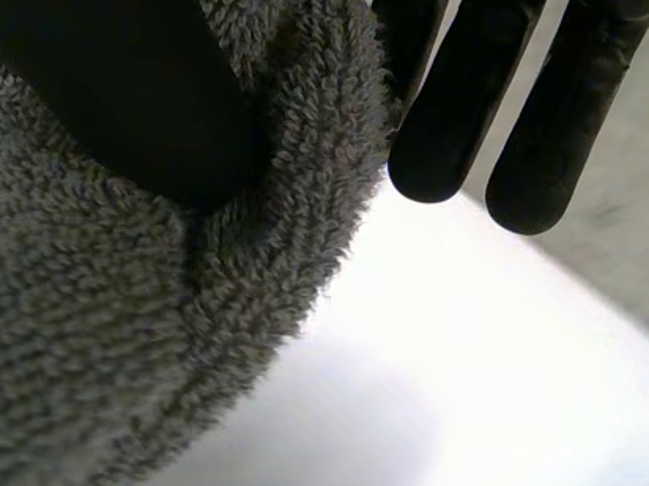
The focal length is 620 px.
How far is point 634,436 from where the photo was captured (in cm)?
43.2

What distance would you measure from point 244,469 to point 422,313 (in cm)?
19.8

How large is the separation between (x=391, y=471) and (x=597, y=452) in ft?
0.56

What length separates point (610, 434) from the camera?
16.50 inches

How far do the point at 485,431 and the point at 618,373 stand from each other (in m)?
0.20

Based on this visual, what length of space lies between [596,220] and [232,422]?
46.5 cm

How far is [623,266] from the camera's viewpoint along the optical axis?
60.8cm

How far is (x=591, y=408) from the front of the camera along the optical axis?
436mm

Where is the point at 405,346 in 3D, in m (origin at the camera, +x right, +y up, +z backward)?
(0.051, -0.064, -0.389)

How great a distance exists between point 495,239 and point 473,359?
22.3cm

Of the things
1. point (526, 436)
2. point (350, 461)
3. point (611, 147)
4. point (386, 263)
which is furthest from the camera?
point (611, 147)

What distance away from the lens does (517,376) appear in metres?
0.42

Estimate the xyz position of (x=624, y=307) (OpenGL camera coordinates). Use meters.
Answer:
(0.301, -0.065, -0.616)

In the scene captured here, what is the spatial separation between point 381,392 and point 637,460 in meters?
0.20

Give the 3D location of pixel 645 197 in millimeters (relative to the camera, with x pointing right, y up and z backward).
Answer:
(307, 44, -583)

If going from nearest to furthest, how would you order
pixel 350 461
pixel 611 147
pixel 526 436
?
pixel 350 461
pixel 526 436
pixel 611 147

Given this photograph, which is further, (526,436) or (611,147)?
(611,147)

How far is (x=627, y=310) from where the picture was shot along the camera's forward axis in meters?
0.61

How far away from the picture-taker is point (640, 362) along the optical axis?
0.54m

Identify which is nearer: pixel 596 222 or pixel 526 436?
pixel 526 436

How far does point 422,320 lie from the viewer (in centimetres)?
42.3

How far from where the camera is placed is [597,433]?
0.41 m

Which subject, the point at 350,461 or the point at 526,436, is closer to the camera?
the point at 350,461
